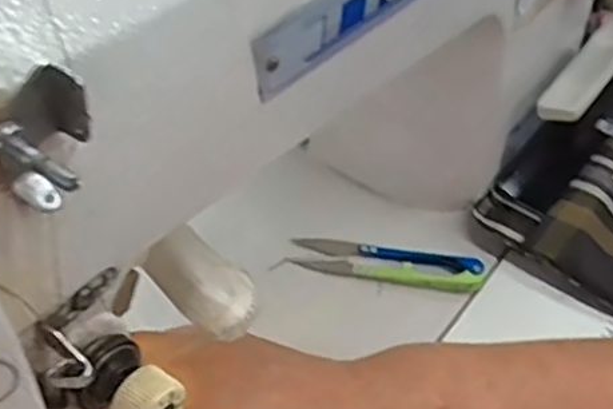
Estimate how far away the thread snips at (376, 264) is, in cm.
42.4
